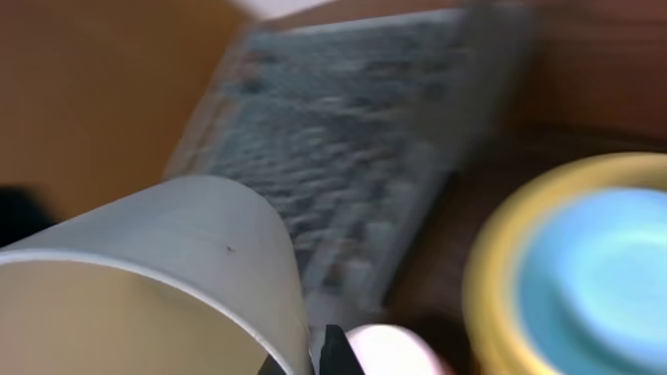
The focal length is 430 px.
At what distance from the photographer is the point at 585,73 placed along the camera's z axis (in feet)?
1.232

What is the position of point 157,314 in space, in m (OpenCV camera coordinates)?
(-0.057, 0.041, 0.136)

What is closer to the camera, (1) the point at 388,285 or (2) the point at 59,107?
(1) the point at 388,285

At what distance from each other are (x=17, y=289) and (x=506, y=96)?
0.419 m

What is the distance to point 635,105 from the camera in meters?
0.335

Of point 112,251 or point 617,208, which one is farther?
point 617,208

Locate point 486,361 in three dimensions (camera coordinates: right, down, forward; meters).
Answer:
(0.115, 0.132, 0.328)

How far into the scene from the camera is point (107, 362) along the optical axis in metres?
0.119

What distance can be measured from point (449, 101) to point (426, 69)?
1.45 inches

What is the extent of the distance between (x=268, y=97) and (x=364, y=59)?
275 millimetres

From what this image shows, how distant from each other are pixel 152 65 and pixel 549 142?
77.7cm

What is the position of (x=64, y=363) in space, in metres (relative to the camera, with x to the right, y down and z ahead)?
(-0.073, 0.048, 0.110)

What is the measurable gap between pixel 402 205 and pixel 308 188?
0.615 ft

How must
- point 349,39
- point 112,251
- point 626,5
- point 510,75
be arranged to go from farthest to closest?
1. point 349,39
2. point 510,75
3. point 626,5
4. point 112,251

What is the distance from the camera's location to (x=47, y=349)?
10.7cm

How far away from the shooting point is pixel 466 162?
41.2cm

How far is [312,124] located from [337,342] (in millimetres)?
536

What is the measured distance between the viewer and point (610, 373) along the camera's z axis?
0.871 ft

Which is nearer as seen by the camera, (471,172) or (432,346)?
(432,346)

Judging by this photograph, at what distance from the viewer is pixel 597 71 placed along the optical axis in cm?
36.8

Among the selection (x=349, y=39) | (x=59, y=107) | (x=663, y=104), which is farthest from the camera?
(x=59, y=107)

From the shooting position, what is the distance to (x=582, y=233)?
309mm

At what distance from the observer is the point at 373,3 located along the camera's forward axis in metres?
0.668
